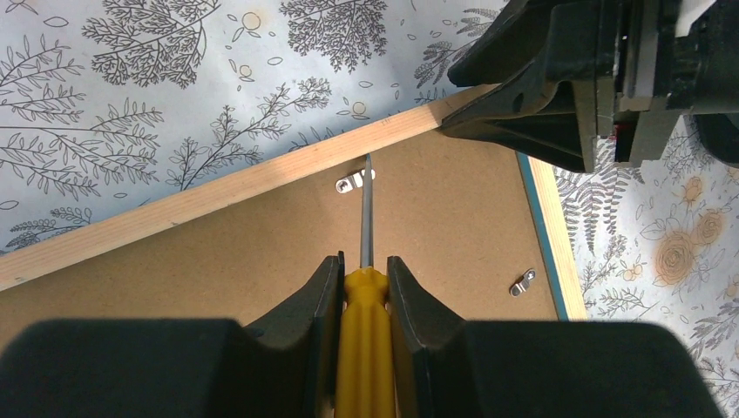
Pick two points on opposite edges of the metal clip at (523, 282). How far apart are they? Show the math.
True size: about 2.2 cm
Edge pixels: (511, 295), (534, 272)
Size in pixels = sqrt((534 - 511)^2 + (295 - 272)^2) = 33 px
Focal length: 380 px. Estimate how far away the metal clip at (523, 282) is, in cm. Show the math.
Distance from the camera = focal length * true size / size in pixels = 380 * 2.2 / 33 = 25.3 cm
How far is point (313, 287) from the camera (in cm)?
10.3
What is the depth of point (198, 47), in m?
0.191
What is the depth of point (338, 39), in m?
0.209
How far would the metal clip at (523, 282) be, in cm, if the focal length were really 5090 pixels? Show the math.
Distance from the camera = focal length * true size / size in pixels = 5090 * 2.2 / 33 = 339.3 cm
